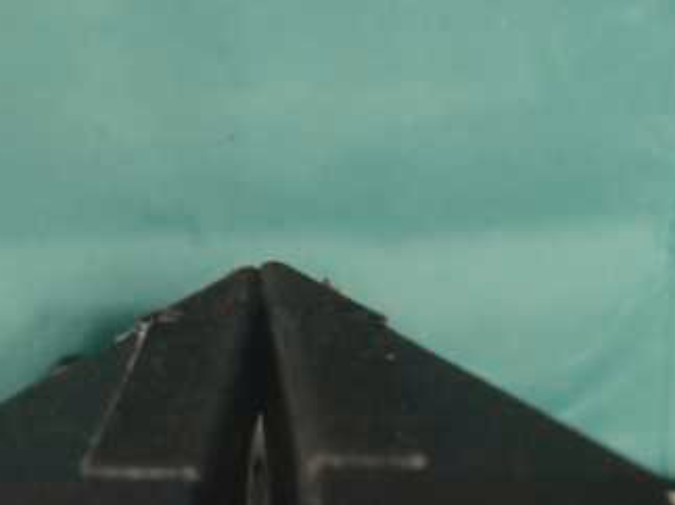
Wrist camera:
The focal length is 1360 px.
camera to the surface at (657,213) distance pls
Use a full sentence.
As far as I can tell, the surface at (657,213) is 0.314 metres from the camera.
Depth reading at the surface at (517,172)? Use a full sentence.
Along the camera's viewing axis, the surface at (517,172) is 0.309 metres out.
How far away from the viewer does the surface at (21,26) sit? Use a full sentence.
The distance between the lens and the surface at (21,26) is 0.291 metres.
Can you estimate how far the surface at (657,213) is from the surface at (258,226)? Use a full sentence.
The straight-line distance between the surface at (258,226) and the surface at (657,213) is 0.091 metres.
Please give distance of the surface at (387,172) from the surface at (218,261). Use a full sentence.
The estimated distance from the surface at (218,261) to the surface at (387,172) is 0.044 metres.
